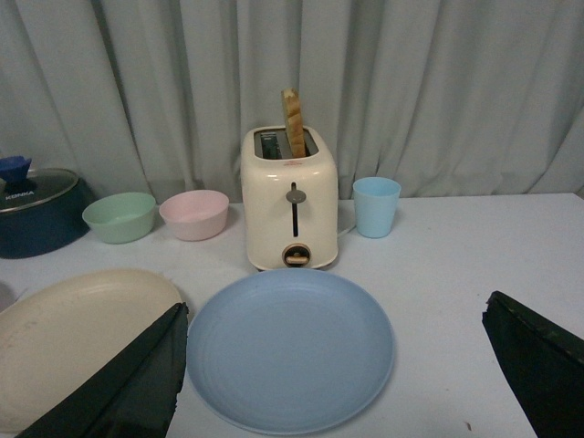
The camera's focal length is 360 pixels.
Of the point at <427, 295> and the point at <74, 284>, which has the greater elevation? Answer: The point at <74, 284>
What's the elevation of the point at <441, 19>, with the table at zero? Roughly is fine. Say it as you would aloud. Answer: Thirty-two centimetres
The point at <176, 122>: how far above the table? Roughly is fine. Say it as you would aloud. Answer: Eighteen centimetres
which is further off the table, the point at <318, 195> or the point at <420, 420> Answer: The point at <318, 195>
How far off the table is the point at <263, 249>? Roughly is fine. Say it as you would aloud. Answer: Five centimetres
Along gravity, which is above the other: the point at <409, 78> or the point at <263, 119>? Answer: The point at <409, 78>
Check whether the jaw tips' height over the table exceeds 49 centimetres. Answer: No
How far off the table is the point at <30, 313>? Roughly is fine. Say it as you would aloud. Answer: Two centimetres
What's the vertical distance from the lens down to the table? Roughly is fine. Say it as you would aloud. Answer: Thirty-four centimetres
